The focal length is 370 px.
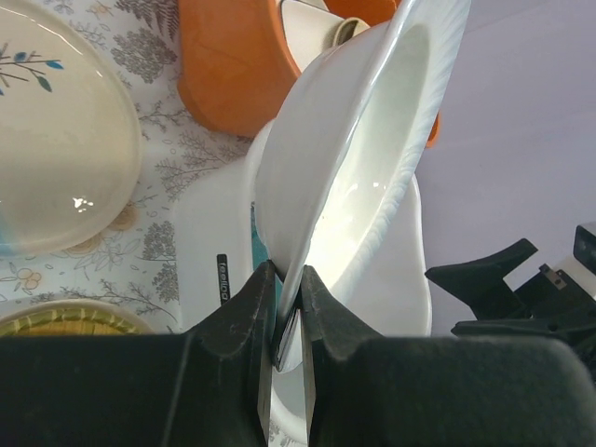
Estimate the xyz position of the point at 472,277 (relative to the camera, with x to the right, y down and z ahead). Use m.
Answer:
(0.205, 0.057, 0.409)

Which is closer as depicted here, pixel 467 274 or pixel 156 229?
pixel 156 229

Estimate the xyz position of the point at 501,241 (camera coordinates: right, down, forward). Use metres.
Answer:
(0.460, 0.032, 0.790)

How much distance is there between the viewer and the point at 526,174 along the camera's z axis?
2.465 ft

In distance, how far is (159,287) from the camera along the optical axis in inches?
14.46

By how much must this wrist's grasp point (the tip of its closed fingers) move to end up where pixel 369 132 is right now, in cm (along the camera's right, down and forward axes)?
(4.7, -7.3, 6.3)

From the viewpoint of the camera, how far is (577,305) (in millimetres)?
340

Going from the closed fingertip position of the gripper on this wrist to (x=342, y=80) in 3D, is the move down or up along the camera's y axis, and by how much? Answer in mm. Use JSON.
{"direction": "up", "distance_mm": 67}

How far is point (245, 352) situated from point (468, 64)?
93.1cm

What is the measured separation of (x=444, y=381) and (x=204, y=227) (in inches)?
12.13

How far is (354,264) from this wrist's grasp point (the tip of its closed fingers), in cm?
8.7

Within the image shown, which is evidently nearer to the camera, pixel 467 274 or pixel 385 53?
pixel 385 53

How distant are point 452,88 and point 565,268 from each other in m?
0.591

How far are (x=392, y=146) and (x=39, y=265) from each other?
284mm

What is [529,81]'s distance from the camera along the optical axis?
2.418 feet

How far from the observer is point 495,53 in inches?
30.39

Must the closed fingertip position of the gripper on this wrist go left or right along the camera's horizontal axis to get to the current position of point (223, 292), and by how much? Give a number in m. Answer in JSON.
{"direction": "left", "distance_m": 0.055}

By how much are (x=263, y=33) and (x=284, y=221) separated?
0.224 metres

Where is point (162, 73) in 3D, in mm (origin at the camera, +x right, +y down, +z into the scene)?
(-139, -167, 393)

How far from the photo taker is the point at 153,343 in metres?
0.033

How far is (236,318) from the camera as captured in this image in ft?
0.287

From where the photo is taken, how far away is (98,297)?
0.323 metres

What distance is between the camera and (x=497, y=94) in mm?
775

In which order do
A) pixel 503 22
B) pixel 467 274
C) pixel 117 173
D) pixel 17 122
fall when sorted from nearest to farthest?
pixel 17 122, pixel 117 173, pixel 467 274, pixel 503 22

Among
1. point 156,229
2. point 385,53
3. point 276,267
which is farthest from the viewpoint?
point 156,229

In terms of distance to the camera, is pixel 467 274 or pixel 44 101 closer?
pixel 44 101
